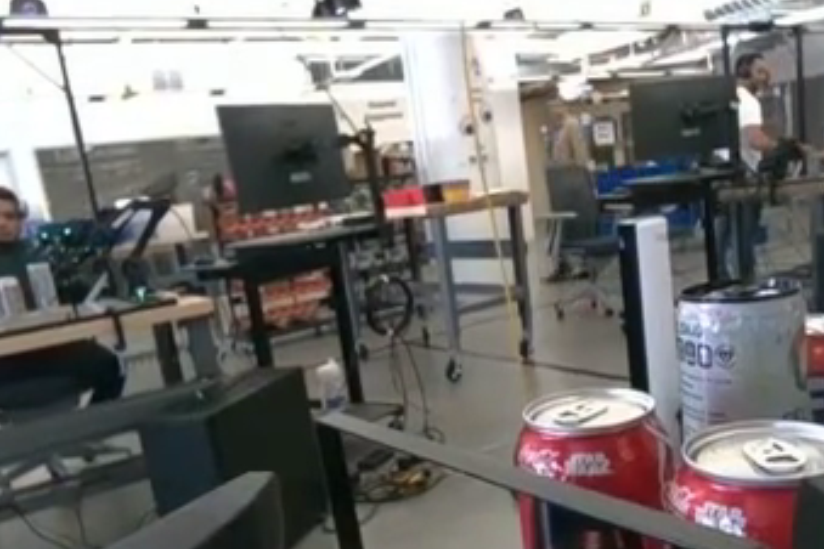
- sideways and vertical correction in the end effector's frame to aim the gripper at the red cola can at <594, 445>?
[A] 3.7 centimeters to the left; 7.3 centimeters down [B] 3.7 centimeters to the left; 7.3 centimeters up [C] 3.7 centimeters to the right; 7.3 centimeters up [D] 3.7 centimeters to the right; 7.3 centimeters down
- [D]
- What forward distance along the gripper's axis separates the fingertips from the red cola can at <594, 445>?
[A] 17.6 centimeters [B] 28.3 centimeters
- [A]
